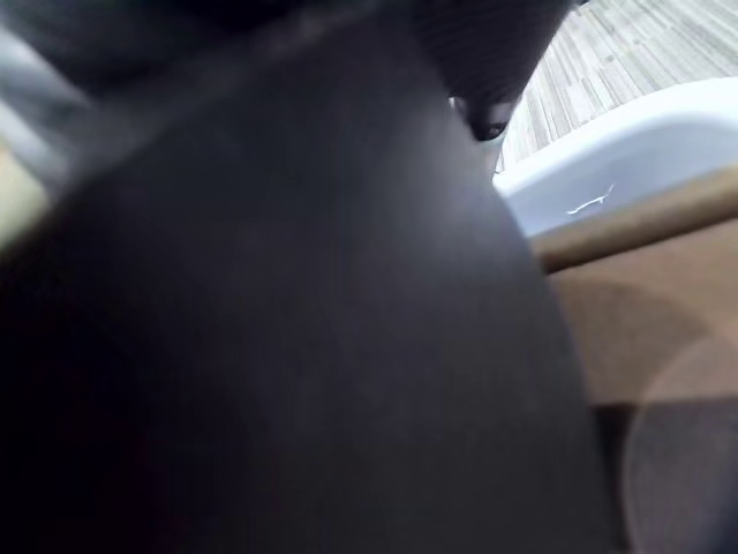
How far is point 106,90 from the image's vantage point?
0.070 meters

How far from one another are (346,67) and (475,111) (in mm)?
39

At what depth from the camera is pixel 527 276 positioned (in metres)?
0.074

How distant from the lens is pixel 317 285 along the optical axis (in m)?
0.060

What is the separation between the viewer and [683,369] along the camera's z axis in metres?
0.071

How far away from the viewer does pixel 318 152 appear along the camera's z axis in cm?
6.1

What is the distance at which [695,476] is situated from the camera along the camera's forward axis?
0.074 meters

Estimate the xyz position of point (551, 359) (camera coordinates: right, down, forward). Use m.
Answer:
(0.041, 0.014, 0.074)

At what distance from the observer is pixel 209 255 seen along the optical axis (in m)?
0.057

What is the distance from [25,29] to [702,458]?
0.503 feet

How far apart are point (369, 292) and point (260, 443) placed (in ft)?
0.095

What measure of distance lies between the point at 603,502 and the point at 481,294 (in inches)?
1.91

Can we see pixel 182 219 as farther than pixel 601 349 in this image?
No

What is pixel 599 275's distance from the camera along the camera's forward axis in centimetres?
8.3

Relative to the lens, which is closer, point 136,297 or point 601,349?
point 136,297

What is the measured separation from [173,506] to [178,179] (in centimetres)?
4.9

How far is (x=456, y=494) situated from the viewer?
2.31 inches

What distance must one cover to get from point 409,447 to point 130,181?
0.086 metres

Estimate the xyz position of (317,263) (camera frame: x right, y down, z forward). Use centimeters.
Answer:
(-0.5, -0.5, 6.0)

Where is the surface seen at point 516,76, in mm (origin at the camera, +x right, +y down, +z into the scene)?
(43, -56, 93)
